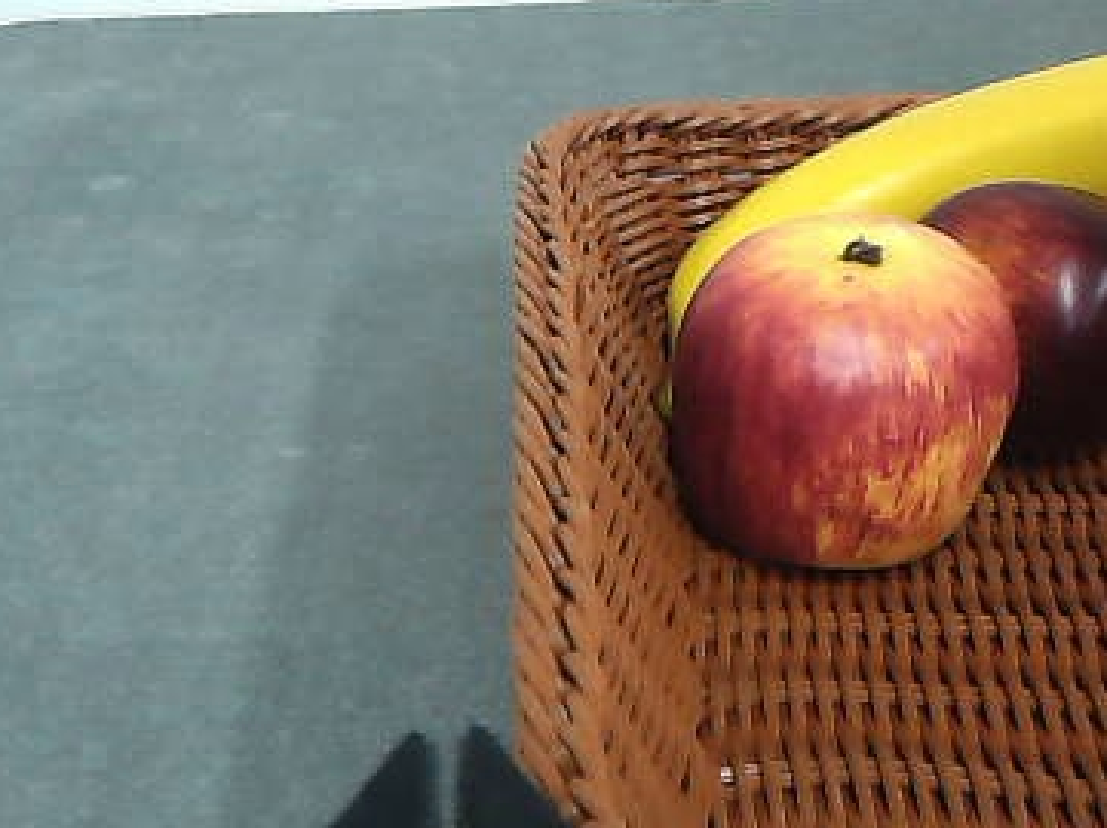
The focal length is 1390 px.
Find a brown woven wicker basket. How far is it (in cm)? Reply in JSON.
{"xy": [1034, 801], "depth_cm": 25.5}
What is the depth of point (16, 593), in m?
0.331
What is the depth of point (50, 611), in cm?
32.5
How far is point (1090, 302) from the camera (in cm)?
31.1
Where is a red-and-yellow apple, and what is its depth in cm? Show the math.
Pixel: (844, 360)
Endpoints: (836, 568), (850, 216)
Size in pixels = sqrt((850 - 836)**2 + (568 - 216)**2) = 352 px
True size ~ 7.5 cm
Distance = focal length * true size / size in pixels = 1390 * 7.5 / 352 = 29.6 cm
